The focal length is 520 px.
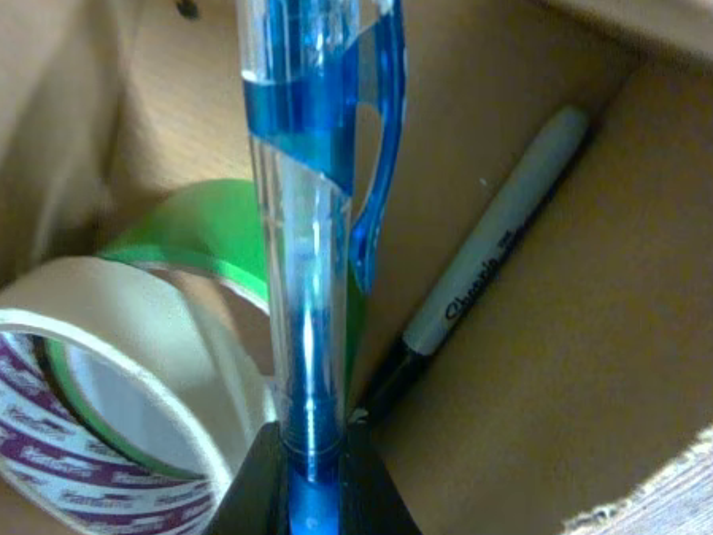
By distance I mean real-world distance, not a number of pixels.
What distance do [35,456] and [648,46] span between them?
198mm

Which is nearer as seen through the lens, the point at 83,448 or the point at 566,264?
the point at 566,264

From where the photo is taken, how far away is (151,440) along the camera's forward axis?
0.16m

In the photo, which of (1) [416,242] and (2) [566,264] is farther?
(1) [416,242]

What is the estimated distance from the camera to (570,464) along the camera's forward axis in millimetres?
86

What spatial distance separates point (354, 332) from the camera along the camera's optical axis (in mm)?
178

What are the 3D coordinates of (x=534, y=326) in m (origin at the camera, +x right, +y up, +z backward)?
(0.041, -0.014, -0.125)

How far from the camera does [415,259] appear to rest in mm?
172

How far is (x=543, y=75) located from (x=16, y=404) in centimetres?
17.5

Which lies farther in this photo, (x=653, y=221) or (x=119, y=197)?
(x=119, y=197)

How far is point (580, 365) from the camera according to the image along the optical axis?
99 mm

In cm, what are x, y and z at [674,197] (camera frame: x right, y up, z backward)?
(5.7, 1.3, -9.6)

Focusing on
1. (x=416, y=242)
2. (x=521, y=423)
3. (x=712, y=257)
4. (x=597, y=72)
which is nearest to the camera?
(x=712, y=257)

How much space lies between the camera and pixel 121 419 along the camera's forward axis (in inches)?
6.24

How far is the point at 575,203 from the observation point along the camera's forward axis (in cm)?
13.6

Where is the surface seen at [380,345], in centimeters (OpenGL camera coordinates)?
(0.8, -2.8, -19.1)

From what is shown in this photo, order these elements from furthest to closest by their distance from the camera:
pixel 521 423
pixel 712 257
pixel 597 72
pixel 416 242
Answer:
pixel 416 242, pixel 597 72, pixel 521 423, pixel 712 257

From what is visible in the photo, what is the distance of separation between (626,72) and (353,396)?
13.7 centimetres

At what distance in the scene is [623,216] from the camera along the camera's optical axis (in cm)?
11.0

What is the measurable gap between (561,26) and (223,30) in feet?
0.30

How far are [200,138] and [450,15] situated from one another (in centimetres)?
8.3

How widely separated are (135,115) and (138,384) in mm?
96

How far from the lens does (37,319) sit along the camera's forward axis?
0.347 ft
